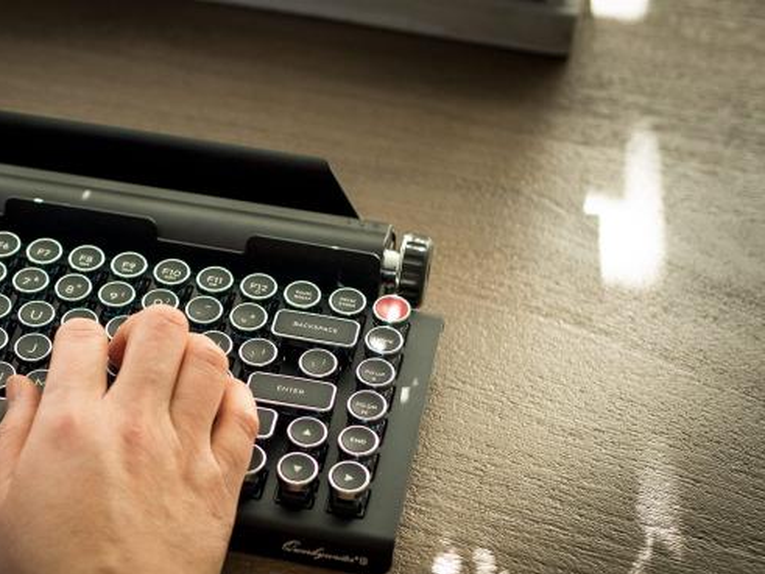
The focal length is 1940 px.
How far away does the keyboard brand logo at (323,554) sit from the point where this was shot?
29.5 in
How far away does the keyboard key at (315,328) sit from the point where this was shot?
31.3 in
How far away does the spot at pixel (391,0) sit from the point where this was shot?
39.4 in
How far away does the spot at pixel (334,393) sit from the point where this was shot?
30.4 in
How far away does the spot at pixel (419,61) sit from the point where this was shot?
39.1 in
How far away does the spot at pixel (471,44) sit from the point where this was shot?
39.4 in
